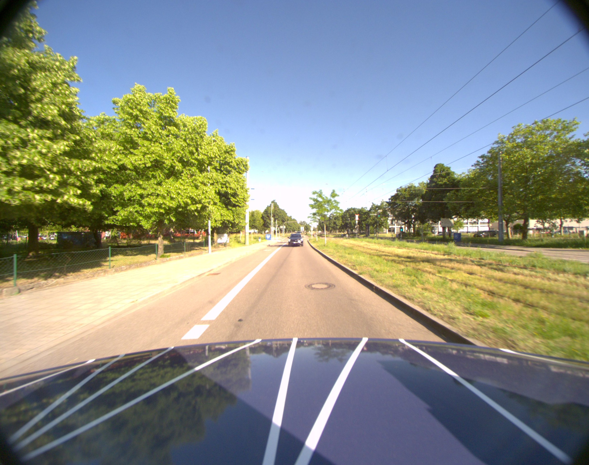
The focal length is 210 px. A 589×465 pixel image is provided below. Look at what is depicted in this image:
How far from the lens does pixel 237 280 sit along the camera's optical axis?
772 cm

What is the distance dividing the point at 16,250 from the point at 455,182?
183 ft

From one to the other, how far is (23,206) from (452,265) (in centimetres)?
1486

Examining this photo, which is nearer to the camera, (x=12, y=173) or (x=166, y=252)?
(x=12, y=173)

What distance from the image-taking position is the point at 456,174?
141ft

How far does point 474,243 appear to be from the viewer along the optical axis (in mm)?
29707

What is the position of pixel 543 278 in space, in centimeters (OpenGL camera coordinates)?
(906, -159, -755)

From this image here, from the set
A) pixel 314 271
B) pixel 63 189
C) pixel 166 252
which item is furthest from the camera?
pixel 166 252

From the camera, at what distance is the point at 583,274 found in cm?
768

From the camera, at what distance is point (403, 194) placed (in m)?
47.1

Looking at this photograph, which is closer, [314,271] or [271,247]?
[314,271]

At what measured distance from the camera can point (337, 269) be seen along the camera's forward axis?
948 cm

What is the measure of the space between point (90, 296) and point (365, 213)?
7618cm

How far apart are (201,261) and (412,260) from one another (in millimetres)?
12508

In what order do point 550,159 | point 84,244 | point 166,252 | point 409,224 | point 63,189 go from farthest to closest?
point 409,224 → point 550,159 → point 84,244 → point 166,252 → point 63,189

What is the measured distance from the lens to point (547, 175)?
863 inches

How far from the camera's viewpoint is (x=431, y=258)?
43.8 ft

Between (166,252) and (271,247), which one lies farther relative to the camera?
(271,247)

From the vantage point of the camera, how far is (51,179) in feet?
17.2

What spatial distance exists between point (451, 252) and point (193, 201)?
16.2 meters

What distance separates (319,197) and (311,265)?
986cm

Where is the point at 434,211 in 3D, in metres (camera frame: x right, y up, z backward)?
(23.95, 3.95, -35.76)

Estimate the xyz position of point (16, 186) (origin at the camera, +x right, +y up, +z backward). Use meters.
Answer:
(-5.67, 0.99, -4.21)
